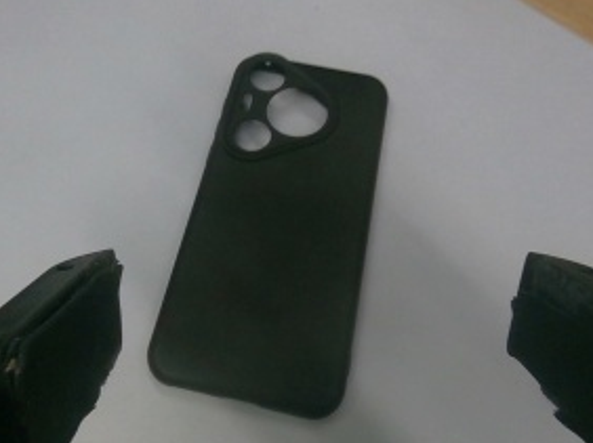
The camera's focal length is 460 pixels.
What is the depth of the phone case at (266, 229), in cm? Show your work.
Real span ≈ 7.6 cm
Opposite edges: (191, 211), (365, 253)
Span in pixels = √((365 − 191)² + (253 − 211)²) = 179 px
Depth = focal length × real span ÷ span in pixels = 460 × 7.6 ÷ 179 = 19.5 cm
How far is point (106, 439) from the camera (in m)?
0.17
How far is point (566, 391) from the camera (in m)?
0.08
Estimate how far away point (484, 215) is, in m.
0.21
